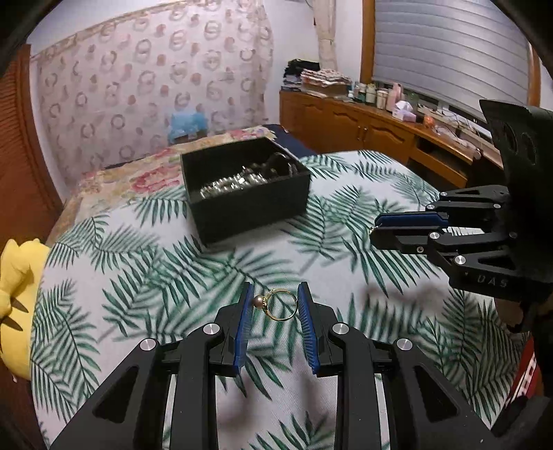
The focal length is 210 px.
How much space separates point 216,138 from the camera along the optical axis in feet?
4.107

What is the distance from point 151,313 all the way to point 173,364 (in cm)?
11.8

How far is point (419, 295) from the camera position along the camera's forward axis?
17.2cm

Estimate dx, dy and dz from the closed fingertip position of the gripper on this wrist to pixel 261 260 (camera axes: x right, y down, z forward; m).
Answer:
(-0.014, -0.011, 0.073)

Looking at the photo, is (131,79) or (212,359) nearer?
(212,359)

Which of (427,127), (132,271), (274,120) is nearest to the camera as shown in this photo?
(132,271)

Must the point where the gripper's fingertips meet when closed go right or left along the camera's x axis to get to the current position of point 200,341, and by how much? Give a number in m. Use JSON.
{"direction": "left", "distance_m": 0.029}

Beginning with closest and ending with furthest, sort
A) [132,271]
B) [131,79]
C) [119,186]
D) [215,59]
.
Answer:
[132,271] < [119,186] < [131,79] < [215,59]

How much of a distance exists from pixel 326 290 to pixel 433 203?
0.397 ft

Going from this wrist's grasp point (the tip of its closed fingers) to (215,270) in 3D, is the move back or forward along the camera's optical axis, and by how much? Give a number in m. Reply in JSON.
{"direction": "forward", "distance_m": 0.062}

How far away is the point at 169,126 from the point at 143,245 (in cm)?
190.6

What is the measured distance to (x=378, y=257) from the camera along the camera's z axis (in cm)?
20.7

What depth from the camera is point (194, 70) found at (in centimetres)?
136.5

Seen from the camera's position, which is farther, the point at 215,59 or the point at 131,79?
the point at 215,59

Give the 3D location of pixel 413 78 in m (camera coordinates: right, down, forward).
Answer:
(1.064, -1.218, 1.050)

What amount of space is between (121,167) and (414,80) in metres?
2.182

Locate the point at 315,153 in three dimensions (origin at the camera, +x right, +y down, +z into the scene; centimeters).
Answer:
(21.7, -45.8, 110.9)

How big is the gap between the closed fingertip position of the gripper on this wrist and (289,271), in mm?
65

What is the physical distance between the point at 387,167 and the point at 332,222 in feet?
0.746

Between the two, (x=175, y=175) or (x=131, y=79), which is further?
(x=131, y=79)

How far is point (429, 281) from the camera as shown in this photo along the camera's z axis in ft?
0.598

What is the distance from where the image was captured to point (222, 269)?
19.4 cm

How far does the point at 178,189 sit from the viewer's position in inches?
11.48

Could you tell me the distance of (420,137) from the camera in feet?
3.042

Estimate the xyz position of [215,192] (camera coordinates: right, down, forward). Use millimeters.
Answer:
(-76, -54, 256)

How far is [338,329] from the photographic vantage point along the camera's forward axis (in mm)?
77

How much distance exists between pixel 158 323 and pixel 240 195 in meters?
0.137
